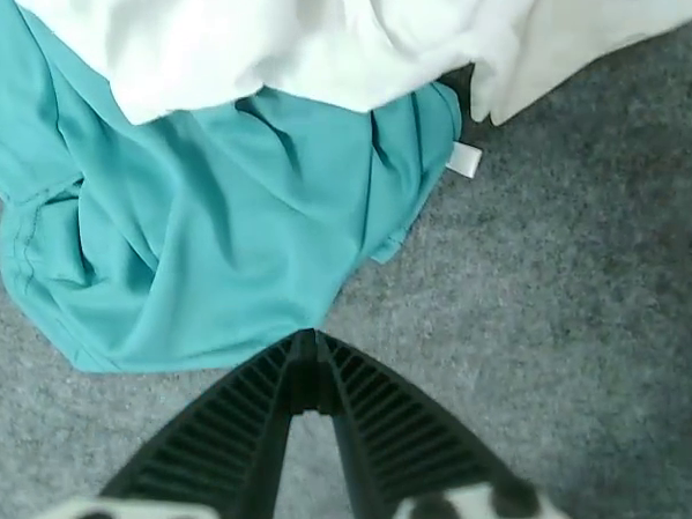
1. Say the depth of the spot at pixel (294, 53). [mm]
187 mm.
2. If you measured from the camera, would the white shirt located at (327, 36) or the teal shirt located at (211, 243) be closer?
The white shirt.
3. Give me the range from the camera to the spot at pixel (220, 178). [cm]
21.6 cm.
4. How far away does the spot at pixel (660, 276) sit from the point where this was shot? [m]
0.226 m.
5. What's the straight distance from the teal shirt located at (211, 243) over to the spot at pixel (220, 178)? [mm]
27 mm.
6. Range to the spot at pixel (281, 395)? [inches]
4.3 in.
